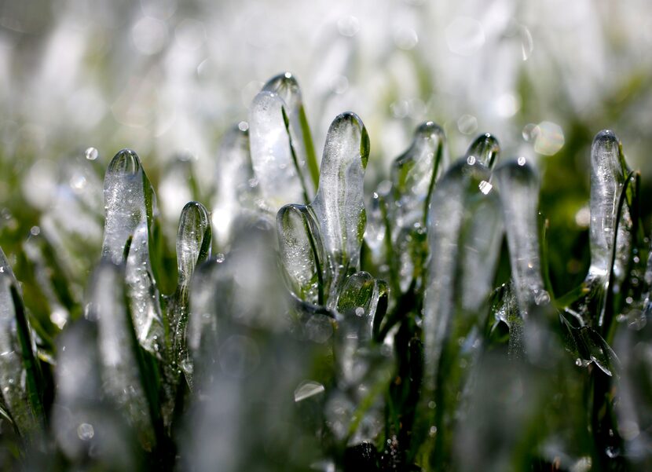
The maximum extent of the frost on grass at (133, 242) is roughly 0.04m.
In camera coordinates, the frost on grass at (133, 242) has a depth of 0.19m.
